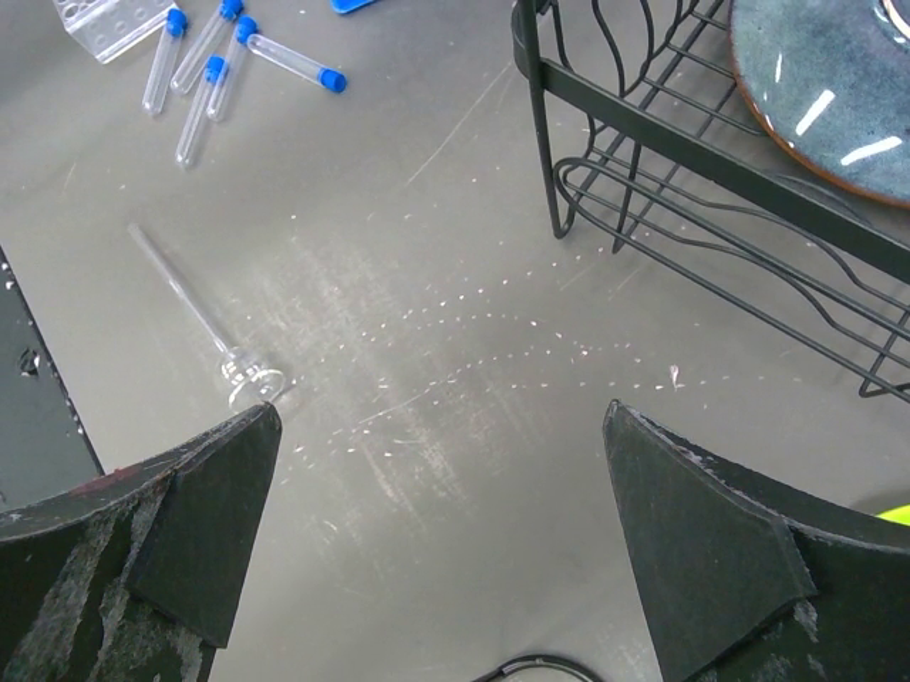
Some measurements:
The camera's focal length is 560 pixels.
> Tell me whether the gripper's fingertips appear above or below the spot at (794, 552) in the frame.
The gripper's fingertips appear above the spot at (794, 552) in the frame.
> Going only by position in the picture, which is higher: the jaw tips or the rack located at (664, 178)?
The rack located at (664, 178) is higher in the picture.
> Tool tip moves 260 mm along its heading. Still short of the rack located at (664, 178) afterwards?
No
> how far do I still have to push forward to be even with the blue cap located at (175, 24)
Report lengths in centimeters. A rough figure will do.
38 cm.
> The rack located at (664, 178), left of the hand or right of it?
From what I can see, right.
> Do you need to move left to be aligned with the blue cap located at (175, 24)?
Yes
